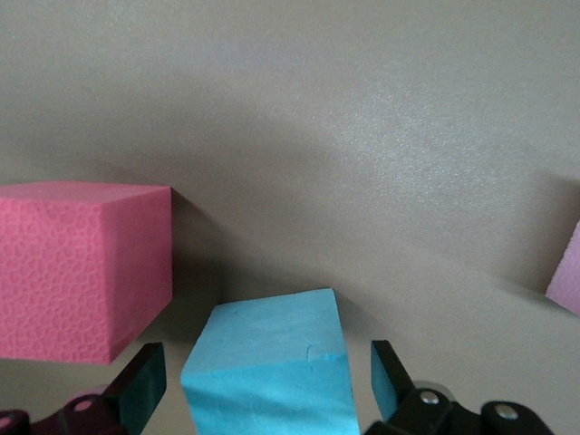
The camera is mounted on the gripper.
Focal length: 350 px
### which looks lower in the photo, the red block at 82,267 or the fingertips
The fingertips are lower in the photo.

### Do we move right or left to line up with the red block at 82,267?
I'm going with left.

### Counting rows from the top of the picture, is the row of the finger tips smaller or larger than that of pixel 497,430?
The row number is smaller for the finger tips.

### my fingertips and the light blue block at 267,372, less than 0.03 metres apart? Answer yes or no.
no

